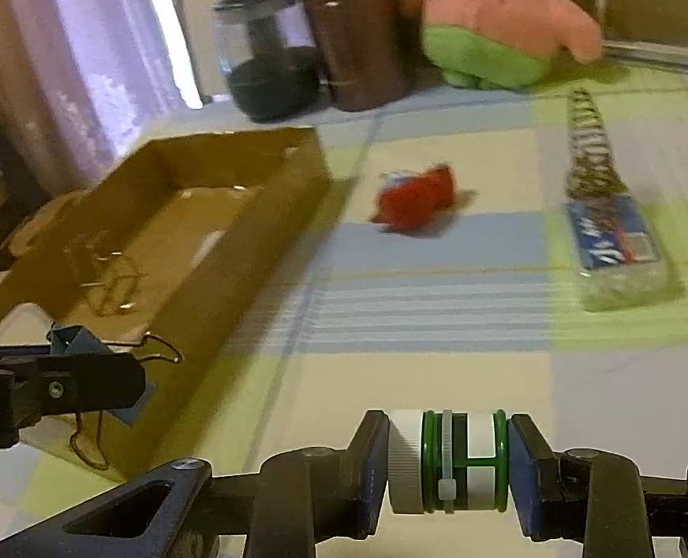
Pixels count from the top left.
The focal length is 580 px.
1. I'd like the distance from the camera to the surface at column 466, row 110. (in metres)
Approximately 0.603 metres
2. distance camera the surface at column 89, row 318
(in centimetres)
Approximately 49.3 centimetres
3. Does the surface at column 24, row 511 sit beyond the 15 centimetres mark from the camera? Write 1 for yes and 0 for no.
1
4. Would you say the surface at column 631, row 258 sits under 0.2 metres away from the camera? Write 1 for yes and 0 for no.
0
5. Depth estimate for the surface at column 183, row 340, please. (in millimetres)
Approximately 381 millimetres
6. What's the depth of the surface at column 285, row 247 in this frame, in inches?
Approximately 19.2 inches
